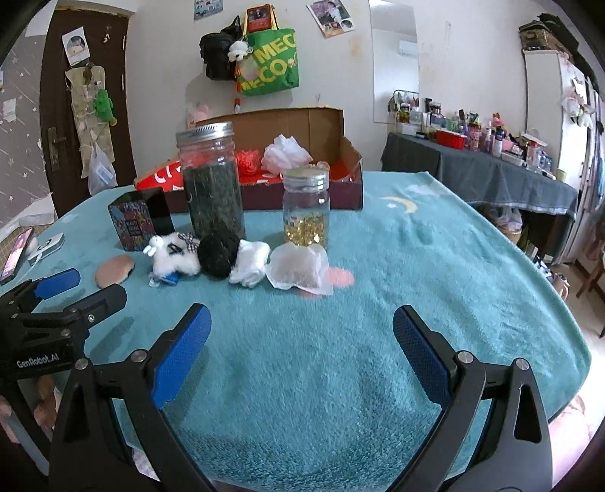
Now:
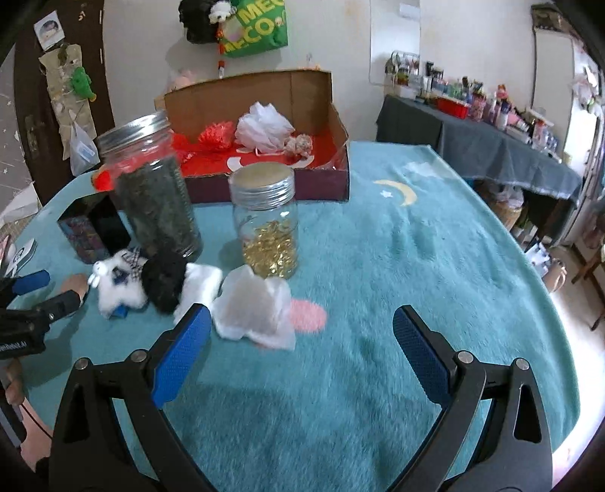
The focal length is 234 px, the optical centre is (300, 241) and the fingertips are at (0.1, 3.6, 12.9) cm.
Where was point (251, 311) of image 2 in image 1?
[297, 269]
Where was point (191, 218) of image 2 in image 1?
[241, 211]
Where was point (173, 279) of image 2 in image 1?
[228, 249]
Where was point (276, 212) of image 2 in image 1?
[315, 198]
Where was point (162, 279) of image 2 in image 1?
[222, 246]
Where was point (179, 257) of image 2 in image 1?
[233, 235]
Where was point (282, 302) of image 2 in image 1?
[321, 263]
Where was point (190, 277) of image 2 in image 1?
[243, 249]
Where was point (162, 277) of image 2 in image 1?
[222, 245]
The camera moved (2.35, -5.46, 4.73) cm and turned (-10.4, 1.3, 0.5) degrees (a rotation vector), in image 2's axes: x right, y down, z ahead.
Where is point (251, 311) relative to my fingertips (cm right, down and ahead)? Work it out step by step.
Match in image 1: (297, 269)
Lens distortion: small
Corrected for the turn = (297, 269) rotated by (10.4, -1.3, -0.5) degrees = (292, 226)
Disparity in y = 226 - 311 = -85 px
Pixels from centre = 226 - 241 = -15 px
Depth = (focal length · move down - pixels from centre · move ahead) / disparity = (234 · (-5.46) - (-15) · 4.73) / (-85) = (-1277.64 - (-70.95)) / (-85) = -1206.69 / (-85) = 14.2 cm
Right of the camera ≈ -3.1 cm
Down from the camera ≈ 4.4 cm
Offset = (right, down, depth) - fingertips = (-3.1, 4.4, 14.2) - (0.1, 3.6, 12.9) = (-3.2, 0.8, 1.3) cm
Is that point where the fingertips would close? maybe
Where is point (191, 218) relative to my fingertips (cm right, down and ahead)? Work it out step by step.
Match in image 1: (241, 211)
Lens distortion: small
Corrected for the turn = (241, 211) rotated by (10.4, -1.3, -0.5) degrees = (232, 167)
Disparity in y = 167 - 218 = -51 px
Pixels from centre = 167 - 241 = -74 px
Depth = (focal length · move down - pixels from centre · move ahead) / disparity = (234 · (-5.46) - (-74) · 4.73) / (-51) = (-1277.64 - (-350.02)) / (-51) = -927.62 / (-51) = 18.2 cm
Right of the camera ≈ -9.2 cm
Down from the camera ≈ -2.0 cm
Offset = (right, down, depth) - fingertips = (-9.2, -2.0, 18.2) - (0.1, 3.6, 12.9) = (-9.3, -5.6, 5.3) cm
Is that point where the fingertips would close? no
